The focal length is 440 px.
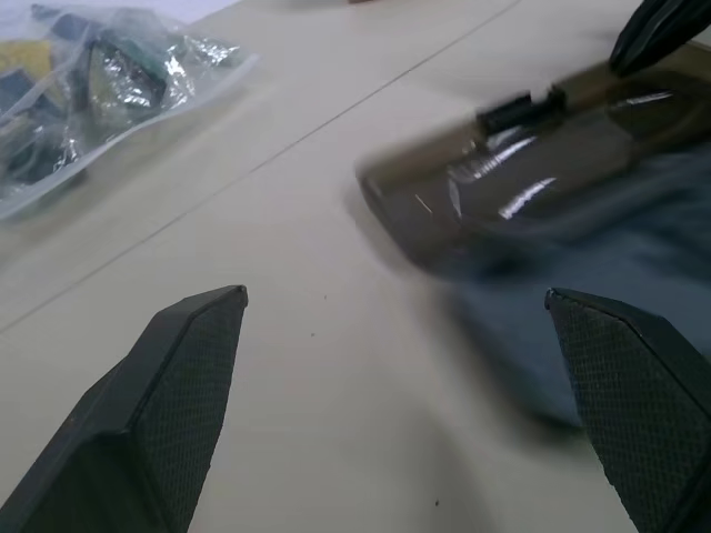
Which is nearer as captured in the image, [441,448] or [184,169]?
[441,448]

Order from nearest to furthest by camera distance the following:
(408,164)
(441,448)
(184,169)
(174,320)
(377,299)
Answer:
(174,320) < (441,448) < (377,299) < (408,164) < (184,169)

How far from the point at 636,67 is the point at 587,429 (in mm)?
238

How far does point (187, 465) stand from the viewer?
69 millimetres

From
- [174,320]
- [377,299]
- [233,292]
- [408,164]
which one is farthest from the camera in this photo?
[408,164]

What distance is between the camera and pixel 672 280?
5.79 inches

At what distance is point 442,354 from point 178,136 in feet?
0.940

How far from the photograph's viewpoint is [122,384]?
61 mm

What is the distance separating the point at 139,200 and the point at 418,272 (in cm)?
20.9

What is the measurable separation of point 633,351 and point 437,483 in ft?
0.255

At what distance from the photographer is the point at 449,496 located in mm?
123

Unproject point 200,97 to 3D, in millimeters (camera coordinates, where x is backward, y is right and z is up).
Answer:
(-326, -115, 127)

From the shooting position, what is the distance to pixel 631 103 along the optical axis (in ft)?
0.748

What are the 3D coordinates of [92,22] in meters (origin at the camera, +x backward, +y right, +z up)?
(-0.347, -0.210, 0.195)

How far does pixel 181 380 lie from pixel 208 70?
328mm

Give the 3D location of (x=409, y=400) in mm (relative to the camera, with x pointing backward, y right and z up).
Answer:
(-148, 18, -45)

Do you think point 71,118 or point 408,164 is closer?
point 408,164

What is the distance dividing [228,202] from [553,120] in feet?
0.628

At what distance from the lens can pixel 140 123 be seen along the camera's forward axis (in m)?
0.308

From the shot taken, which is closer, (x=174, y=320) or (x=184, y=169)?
(x=174, y=320)

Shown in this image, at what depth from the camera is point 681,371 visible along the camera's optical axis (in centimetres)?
6.3

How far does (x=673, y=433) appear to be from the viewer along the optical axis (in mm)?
61

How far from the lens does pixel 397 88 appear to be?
31.8 centimetres
